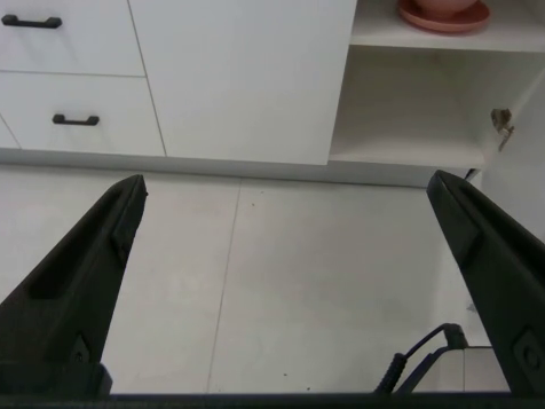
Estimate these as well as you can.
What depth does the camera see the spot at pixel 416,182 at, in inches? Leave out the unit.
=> 37.8
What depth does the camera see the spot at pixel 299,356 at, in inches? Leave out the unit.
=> 27.1
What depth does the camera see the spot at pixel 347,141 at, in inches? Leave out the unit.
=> 35.2
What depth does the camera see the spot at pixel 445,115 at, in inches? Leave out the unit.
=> 37.8
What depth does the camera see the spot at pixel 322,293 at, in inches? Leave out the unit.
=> 30.4
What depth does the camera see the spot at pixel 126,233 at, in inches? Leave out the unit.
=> 4.3
